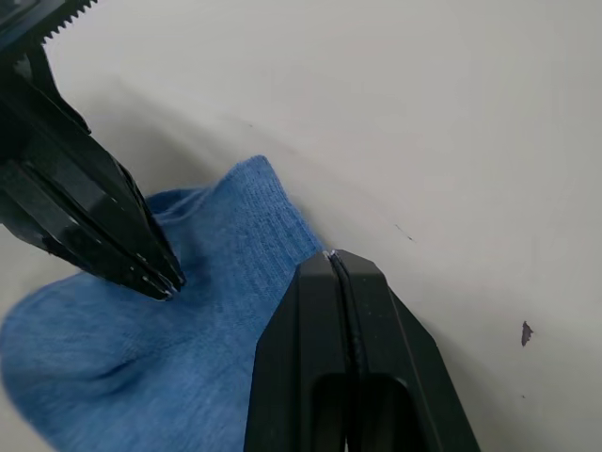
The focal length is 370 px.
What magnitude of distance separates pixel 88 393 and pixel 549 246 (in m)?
0.152

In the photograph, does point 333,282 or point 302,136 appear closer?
point 333,282

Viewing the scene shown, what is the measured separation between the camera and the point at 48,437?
0.113 meters

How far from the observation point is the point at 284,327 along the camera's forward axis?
6.6 centimetres

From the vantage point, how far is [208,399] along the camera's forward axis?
104 millimetres

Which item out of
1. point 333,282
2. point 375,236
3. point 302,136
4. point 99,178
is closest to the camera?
point 333,282

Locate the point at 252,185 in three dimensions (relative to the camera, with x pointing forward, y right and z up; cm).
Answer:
(12.3, -1.6, 1.3)

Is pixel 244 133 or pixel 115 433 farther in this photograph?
pixel 244 133

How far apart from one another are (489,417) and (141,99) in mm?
222

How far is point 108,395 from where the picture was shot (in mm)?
115

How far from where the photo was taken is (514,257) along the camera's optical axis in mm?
111

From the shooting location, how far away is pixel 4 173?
0.095m

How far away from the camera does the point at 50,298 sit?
128 millimetres

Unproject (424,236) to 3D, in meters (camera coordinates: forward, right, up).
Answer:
(0.121, 0.041, -0.004)

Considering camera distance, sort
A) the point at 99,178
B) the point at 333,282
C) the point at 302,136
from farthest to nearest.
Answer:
the point at 302,136, the point at 99,178, the point at 333,282

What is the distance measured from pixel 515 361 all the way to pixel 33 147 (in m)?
0.141

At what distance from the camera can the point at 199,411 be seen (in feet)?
0.339

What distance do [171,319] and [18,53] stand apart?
0.281 feet

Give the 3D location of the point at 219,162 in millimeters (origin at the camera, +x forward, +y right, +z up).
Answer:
(168, -37, 28)

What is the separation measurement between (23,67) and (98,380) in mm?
96

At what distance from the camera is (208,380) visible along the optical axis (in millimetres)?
107

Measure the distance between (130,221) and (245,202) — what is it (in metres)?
0.037

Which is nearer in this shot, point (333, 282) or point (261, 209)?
point (333, 282)
